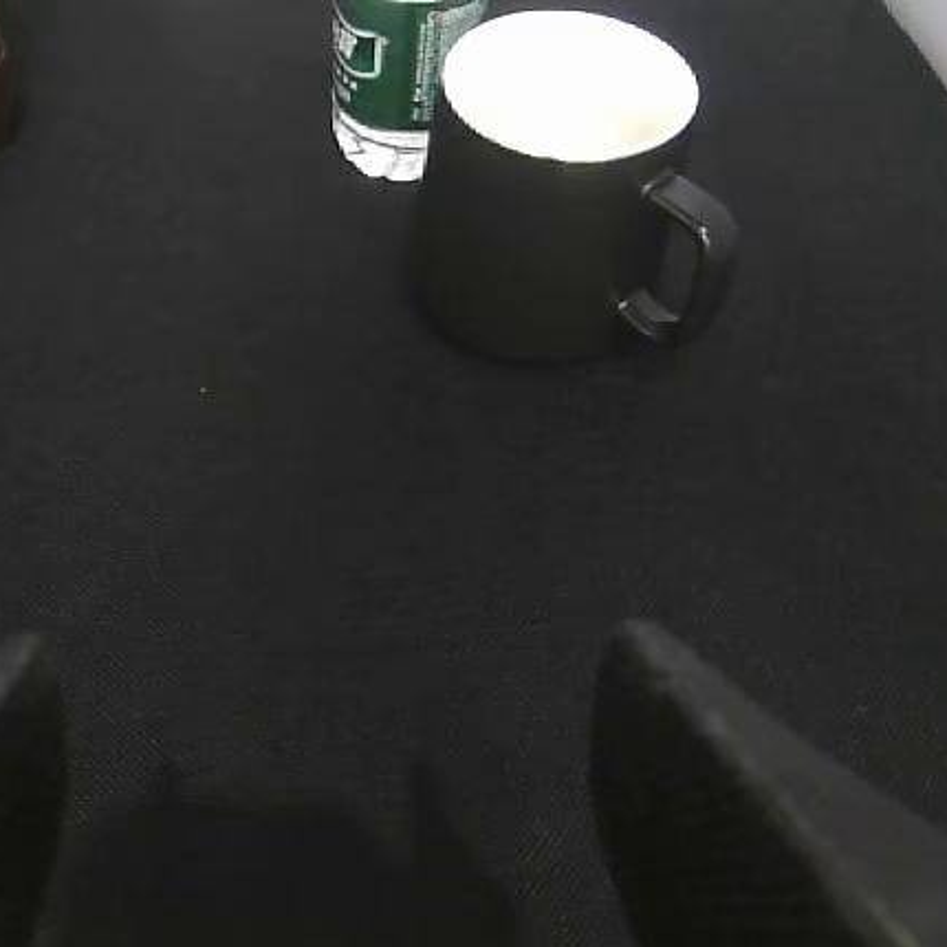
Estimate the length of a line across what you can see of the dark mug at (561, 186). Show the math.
True size ≈ 8.2 cm
Edges: (421, 186), (694, 186)
Apparent size = 694 − 421 = 273 px
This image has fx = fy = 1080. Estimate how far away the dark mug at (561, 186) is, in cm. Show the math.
Distance = focal length × true size ÷ apparent size = 1080 × 8.2 ÷ 273 = 32.4 cm
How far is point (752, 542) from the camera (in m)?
0.31
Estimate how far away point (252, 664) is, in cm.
29.3
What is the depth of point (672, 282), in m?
0.37
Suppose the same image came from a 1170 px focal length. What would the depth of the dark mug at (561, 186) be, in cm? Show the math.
Distance = focal length × true size ÷ apparent size = 1170 × 8.2 ÷ 273 = 35.1 cm
